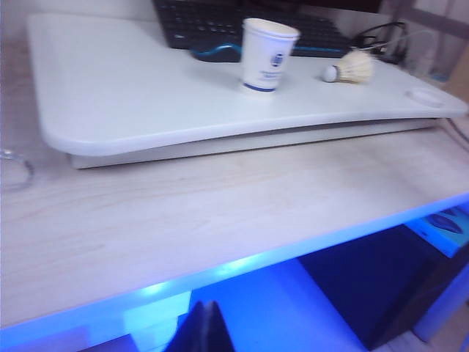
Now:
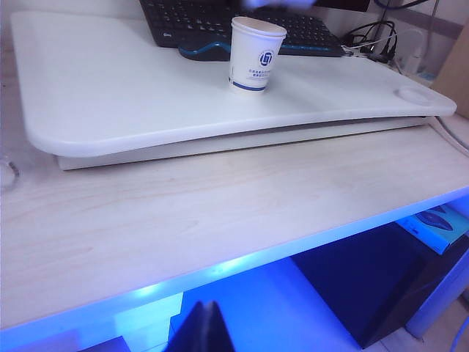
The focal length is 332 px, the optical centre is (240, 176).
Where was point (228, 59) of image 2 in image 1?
[239, 60]
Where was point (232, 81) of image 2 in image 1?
[243, 82]
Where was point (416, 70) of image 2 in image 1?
[427, 71]
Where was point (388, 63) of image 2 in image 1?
[398, 64]
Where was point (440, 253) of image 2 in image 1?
[450, 256]
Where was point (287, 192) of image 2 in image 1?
[297, 193]
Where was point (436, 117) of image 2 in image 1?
[447, 119]
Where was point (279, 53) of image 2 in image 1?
[290, 55]
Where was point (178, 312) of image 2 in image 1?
[185, 311]
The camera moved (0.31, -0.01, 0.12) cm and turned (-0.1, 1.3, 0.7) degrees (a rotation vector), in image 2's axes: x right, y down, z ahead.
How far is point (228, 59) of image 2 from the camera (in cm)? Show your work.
Same point in image 1: (239, 60)
Lens distortion: small
With the camera's turn undone = (239, 60) rotated by (0.1, -1.3, -0.7) degrees = (230, 59)
Disparity in x = 230 − 228 = 2 px, too small to triangulate
Depth ≈ 58.9 cm
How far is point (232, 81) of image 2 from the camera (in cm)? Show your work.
Same point in image 1: (243, 82)
Lens distortion: small
With the camera's turn undone = (243, 82) rotated by (0.1, -1.3, -0.7) degrees = (234, 81)
Disparity in x = 234 − 232 = 2 px, too small to triangulate
Depth ≈ 47.7 cm
